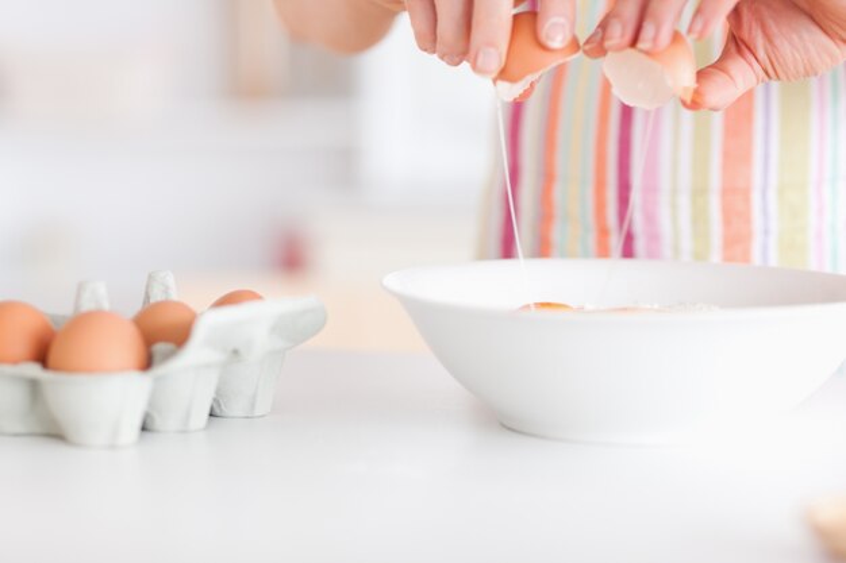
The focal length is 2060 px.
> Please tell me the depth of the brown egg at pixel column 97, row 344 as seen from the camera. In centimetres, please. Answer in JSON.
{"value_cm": 95.2}
